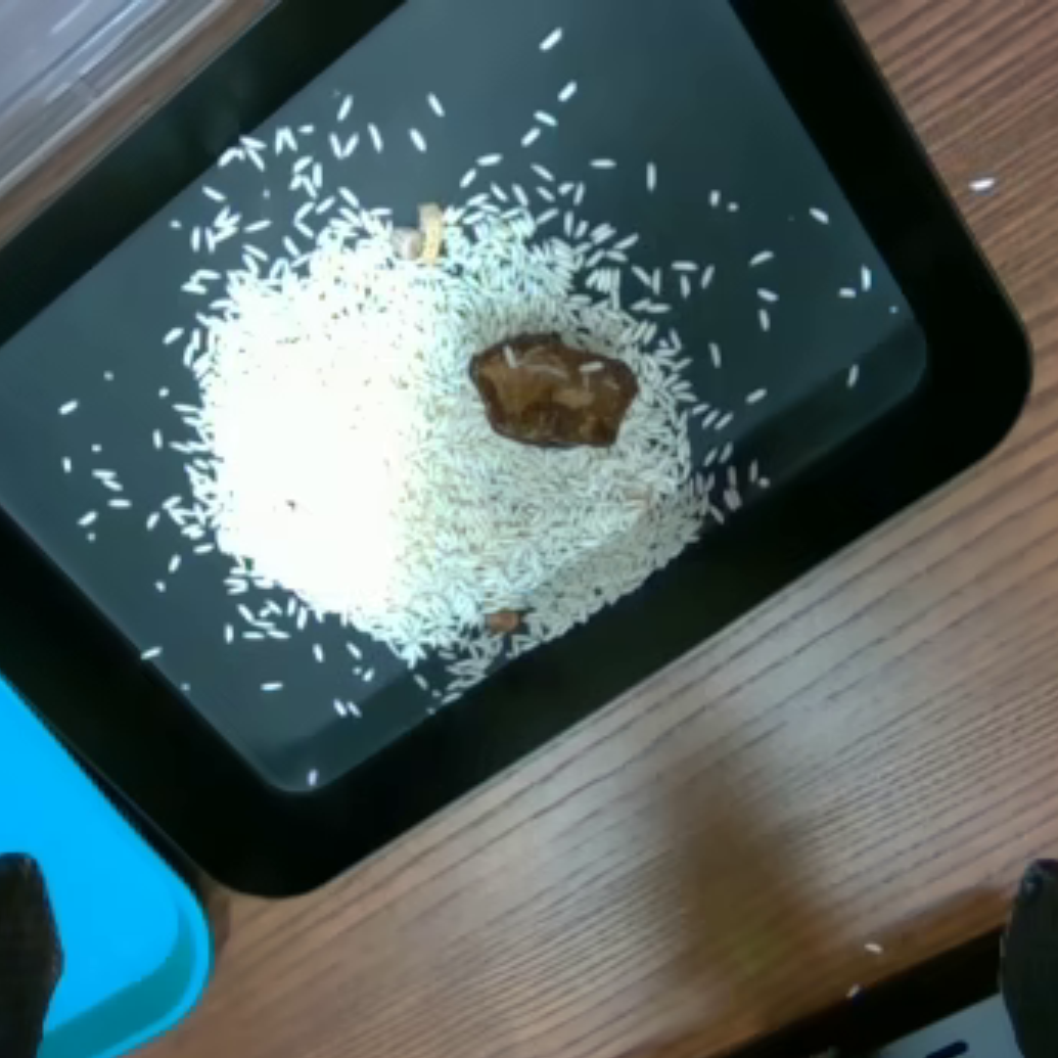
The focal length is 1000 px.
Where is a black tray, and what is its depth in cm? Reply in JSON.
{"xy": [863, 446], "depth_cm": 29.1}
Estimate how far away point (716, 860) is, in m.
0.346
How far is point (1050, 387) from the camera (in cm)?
29.1
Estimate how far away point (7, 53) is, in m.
0.243
